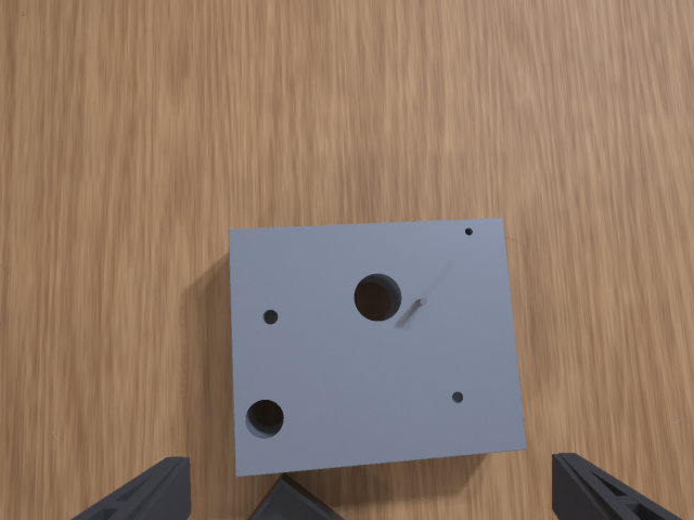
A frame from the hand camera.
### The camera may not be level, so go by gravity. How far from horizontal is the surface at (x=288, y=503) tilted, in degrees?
0 degrees

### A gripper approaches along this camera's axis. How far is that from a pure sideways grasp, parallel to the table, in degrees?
80 degrees

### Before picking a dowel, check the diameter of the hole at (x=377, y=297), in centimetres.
3.1 centimetres

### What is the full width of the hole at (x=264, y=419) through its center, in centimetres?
2.3 centimetres

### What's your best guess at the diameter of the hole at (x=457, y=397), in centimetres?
0.7 centimetres

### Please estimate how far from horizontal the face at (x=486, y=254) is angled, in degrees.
0 degrees

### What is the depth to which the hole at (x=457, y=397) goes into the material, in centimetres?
0.6 centimetres

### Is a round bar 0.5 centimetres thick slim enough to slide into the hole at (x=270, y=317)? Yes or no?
Yes

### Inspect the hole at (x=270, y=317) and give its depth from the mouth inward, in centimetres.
1.4 centimetres

